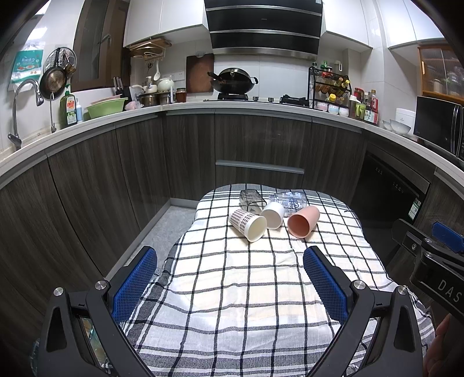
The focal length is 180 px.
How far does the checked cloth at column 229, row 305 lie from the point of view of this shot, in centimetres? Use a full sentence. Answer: From the viewpoint of this photo, the checked cloth at column 229, row 305 is 30.3 centimetres away.
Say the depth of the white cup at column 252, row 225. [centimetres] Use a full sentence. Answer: The white cup at column 252, row 225 lies at roughly 44.2 centimetres from the camera.
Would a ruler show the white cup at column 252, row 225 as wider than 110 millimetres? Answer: no
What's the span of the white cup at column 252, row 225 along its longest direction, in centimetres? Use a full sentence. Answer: Measured along its longest side, the white cup at column 252, row 225 is about 10.0 centimetres.
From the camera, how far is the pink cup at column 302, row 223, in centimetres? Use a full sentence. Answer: The z-distance from the camera to the pink cup at column 302, row 223 is 49.2 centimetres.
